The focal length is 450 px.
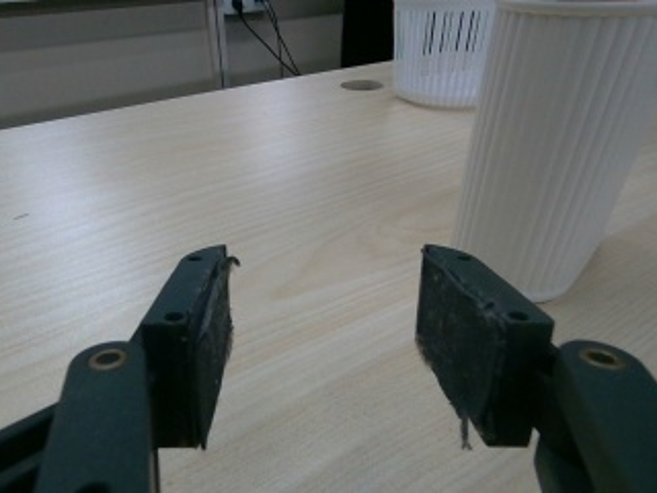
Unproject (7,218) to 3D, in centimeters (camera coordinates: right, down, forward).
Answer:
(-19.4, -1.7, 25.0)

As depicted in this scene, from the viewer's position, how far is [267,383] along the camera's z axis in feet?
0.508

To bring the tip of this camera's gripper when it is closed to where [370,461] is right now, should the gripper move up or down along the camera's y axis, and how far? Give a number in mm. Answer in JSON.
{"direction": "down", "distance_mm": 57}

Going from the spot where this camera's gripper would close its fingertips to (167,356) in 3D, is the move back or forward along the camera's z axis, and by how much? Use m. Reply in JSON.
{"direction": "back", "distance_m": 0.047}

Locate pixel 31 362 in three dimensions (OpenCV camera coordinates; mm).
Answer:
(-113, 44, 158)

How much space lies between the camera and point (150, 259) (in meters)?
0.217

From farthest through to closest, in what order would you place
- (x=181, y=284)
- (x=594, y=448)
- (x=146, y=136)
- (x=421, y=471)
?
(x=146, y=136)
(x=421, y=471)
(x=181, y=284)
(x=594, y=448)

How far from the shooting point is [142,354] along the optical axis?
0.063m

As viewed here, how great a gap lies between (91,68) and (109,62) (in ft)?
0.199

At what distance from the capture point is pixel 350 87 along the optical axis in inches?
21.24

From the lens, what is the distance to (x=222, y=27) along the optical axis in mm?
1518

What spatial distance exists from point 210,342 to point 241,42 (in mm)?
1714

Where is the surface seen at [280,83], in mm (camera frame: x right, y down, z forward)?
(-61, -203, 549)

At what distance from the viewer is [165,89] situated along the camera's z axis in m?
1.497

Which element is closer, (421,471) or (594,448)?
(594,448)

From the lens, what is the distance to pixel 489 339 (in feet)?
0.243

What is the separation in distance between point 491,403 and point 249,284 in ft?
0.469

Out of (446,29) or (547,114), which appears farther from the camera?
(446,29)

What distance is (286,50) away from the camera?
169.2cm

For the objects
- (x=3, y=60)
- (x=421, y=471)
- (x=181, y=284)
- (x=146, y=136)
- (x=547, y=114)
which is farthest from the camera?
(x=3, y=60)

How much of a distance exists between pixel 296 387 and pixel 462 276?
0.289 ft

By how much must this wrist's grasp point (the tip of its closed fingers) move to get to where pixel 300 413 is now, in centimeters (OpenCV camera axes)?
(-0.9, 4.8, 3.2)

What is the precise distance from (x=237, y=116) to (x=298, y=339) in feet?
1.029

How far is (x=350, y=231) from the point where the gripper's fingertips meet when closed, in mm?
135

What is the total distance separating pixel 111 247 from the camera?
0.226m

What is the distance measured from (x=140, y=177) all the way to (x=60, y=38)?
50.45 inches

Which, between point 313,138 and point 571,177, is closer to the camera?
point 571,177
